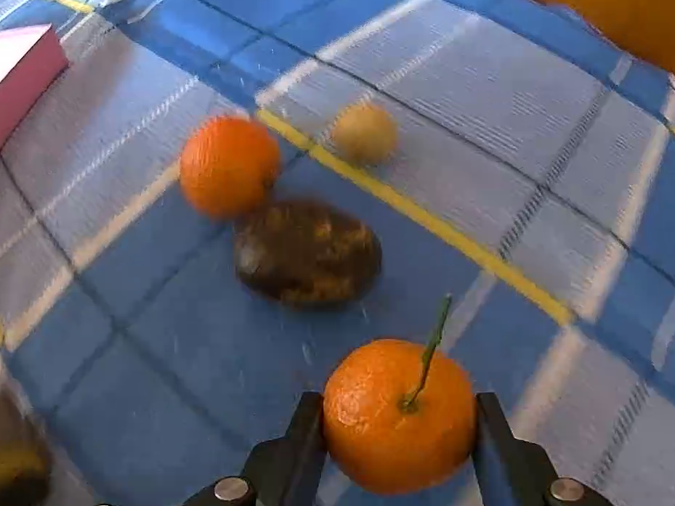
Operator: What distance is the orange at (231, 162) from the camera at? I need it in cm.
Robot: 14.1 cm.
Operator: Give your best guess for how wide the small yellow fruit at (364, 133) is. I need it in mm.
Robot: About 27 mm across.
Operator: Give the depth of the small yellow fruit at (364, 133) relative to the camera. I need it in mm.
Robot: The small yellow fruit at (364, 133) sits about 170 mm away.
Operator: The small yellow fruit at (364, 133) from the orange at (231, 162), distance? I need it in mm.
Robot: Somewhere around 56 mm.
